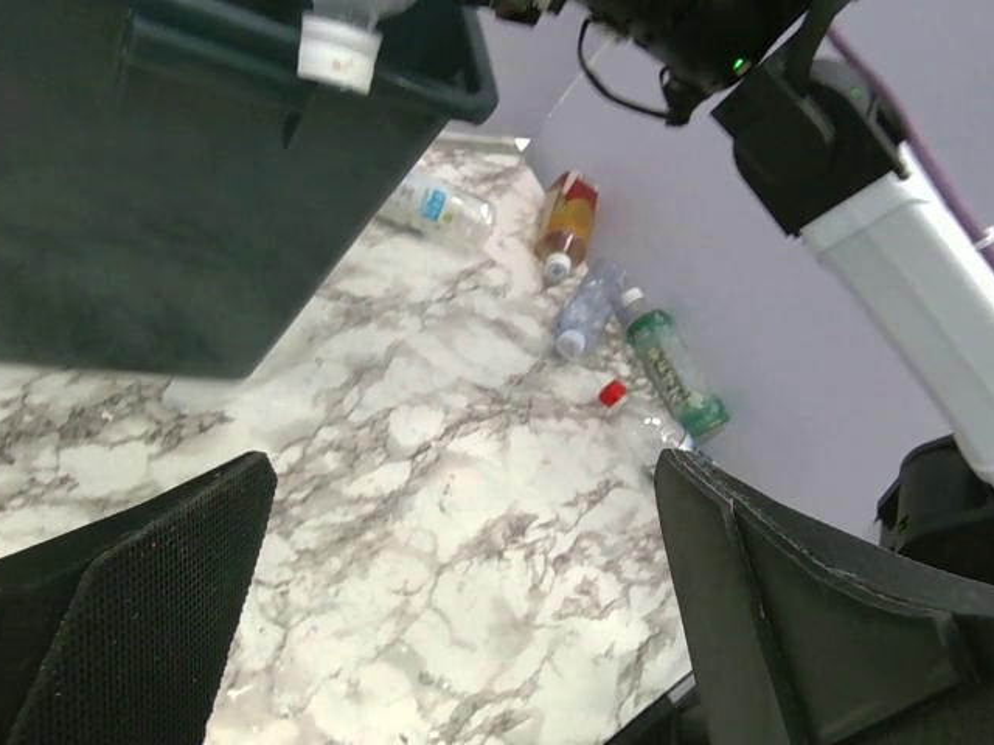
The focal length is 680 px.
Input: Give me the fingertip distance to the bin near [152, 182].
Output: roughly 0.285 metres
